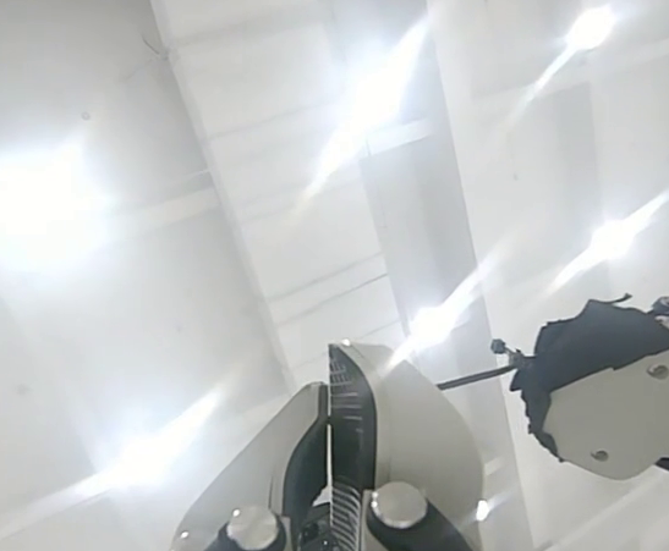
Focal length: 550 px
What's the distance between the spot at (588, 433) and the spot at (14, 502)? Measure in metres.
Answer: 2.51
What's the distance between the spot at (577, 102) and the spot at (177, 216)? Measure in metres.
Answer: 2.22
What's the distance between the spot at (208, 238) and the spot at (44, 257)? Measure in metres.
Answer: 0.65
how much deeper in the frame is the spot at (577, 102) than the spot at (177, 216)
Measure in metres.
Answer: 0.80
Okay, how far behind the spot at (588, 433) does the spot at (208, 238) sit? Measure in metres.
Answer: 2.20
